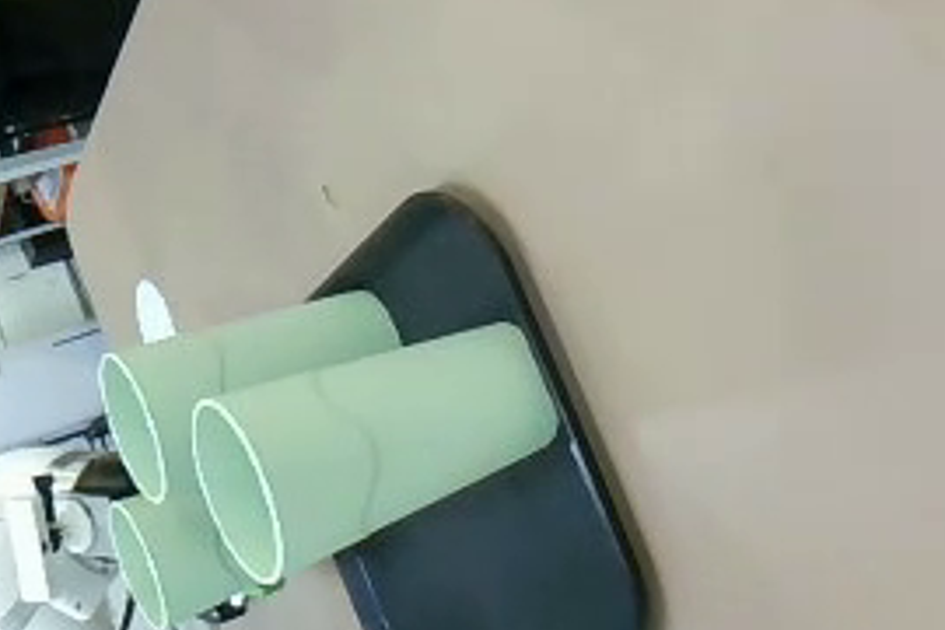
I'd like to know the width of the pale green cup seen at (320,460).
2.9 inches.

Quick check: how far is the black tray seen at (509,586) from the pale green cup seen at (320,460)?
8.1 inches.

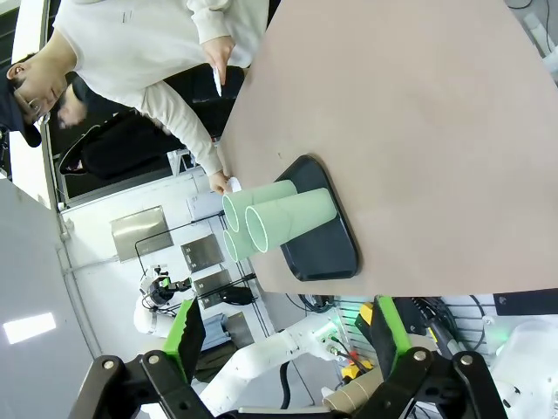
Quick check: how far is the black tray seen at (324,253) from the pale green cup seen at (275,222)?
8.2 inches.

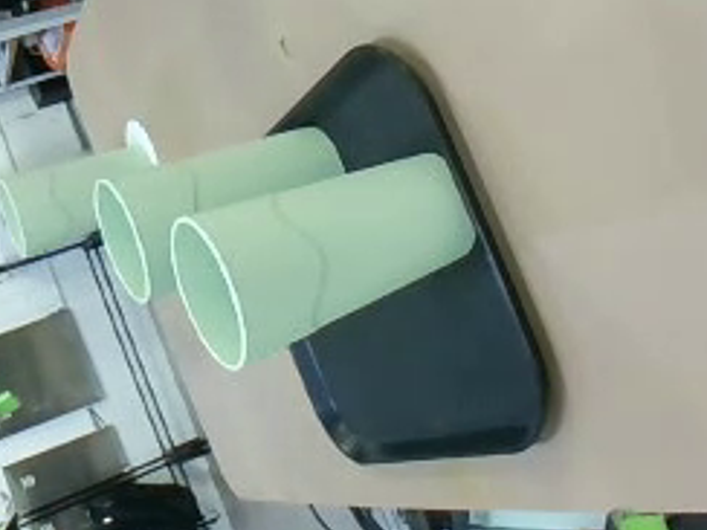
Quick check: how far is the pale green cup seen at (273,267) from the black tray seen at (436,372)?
8.2 inches.

